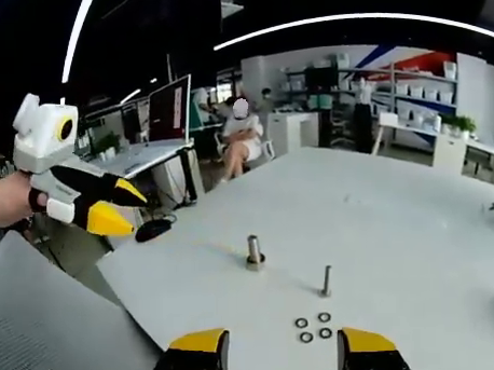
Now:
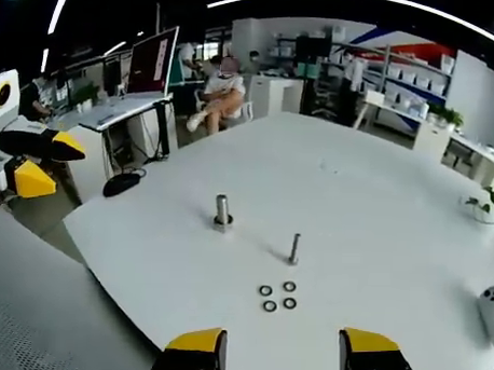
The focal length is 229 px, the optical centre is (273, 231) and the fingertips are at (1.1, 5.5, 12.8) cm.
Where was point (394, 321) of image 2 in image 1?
[428, 340]
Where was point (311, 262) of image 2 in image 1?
[344, 292]
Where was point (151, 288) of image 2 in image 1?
[189, 327]
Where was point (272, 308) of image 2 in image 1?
[308, 339]
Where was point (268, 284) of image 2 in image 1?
[303, 316]
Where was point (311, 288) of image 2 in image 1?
[345, 316]
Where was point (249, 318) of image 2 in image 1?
[286, 349]
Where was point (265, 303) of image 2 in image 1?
[302, 335]
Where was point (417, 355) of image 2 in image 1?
[453, 369]
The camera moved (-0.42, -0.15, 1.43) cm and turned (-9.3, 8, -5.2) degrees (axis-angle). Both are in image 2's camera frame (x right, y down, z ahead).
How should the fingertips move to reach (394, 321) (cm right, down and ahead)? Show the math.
Same point in image 1: (428, 340)
Lens distortion: too large to triangulate
Estimated depth ≈ 27.7 cm
Right of the camera ≈ 17.4 cm
Down from the camera ≈ 13.0 cm
From the fingertips = (right, down, depth) - fingertips = (17.4, 13.0, 27.7) - (1.1, 5.5, 12.8) = (16.3, 7.5, 14.9) cm
Between the fingers? no
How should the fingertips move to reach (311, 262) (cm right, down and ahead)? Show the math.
Same point in image 1: (344, 292)
Lens distortion: small
Without the rotation = (344, 292) rotated by (9.3, -8, 5.2) degrees = (305, 257)
Disparity in x = 305 - 311 = -6 px, too small to triangulate
Estimated depth ≈ 35.3 cm
Right of the camera = (x - centre x) × depth / focal length = (311 - 273) × 35.3 / 229 = 5.9 cm
Down from the camera = (y - centre y) × depth / focal length = (262 - 231) × 35.3 / 229 = 4.8 cm
From the fingertips = (right, down, depth) - fingertips = (5.9, 4.8, 35.3) - (1.1, 5.5, 12.8) = (4.8, -0.7, 22.5) cm
Between the fingers? no
